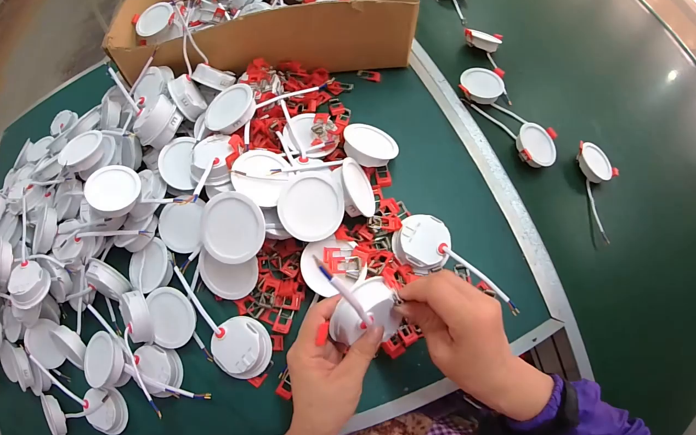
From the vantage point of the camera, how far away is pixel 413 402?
336 mm

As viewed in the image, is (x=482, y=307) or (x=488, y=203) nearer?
(x=482, y=307)

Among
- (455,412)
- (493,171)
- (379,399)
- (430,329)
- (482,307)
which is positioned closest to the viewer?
(482,307)

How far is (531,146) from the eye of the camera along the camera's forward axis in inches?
17.15

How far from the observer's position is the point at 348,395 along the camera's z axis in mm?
239

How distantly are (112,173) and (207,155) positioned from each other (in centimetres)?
12.3

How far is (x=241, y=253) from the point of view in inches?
12.75

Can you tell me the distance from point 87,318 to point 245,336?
225 millimetres

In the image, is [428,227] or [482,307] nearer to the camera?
[482,307]

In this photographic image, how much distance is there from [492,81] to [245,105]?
0.379 m

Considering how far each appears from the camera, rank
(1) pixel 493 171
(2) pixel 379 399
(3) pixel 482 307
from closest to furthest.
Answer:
(3) pixel 482 307 < (2) pixel 379 399 < (1) pixel 493 171

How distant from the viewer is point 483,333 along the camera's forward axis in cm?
21.9

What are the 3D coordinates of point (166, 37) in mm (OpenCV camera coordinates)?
(-303, -301, 446)

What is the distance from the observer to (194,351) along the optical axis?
0.350m

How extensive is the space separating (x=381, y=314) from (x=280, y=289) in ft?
0.471

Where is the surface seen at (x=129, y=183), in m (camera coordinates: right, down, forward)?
(-0.253, -0.038, 0.331)

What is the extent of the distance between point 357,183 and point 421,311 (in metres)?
0.180

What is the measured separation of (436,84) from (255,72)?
28.1 cm

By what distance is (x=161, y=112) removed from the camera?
0.347 metres

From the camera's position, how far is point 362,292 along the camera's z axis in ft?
0.867

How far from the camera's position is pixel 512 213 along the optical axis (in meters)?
0.422

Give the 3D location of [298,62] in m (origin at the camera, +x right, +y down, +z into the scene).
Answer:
(-0.073, -0.227, 0.455)

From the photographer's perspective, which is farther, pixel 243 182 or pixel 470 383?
pixel 243 182
